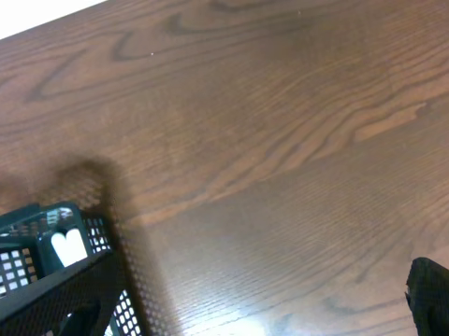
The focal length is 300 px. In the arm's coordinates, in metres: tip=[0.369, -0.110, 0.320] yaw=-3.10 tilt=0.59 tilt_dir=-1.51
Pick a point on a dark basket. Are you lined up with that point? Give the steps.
Dark basket: at (13, 255)
Spot straight below the gripper: (266, 230)
Offset right in the picture ~ -0.317 m
Offset up in the picture ~ -0.033 m
Picture right, in the arm's axes = (cos(yaw), sin(yaw)) = (cos(-3.10), sin(-3.10)) = (-0.999, -0.042)
Picture up, in the arm's axes = (-sin(yaw), cos(yaw)) = (0.042, -0.999)
Move = offset right * picture right + offset up * picture up = -0.317 * (-0.999, -0.042) + (-0.033) * (0.042, -0.999) = (0.315, 0.046) m
Target = tip + move = (0.369, -0.110) + (0.315, 0.046) = (0.684, -0.064) m
Distance to move = sqrt(0.315**2 + 0.046**2) = 0.318 m
Lined up (within 0.02 m)? 0.318 >= 0.02, so no
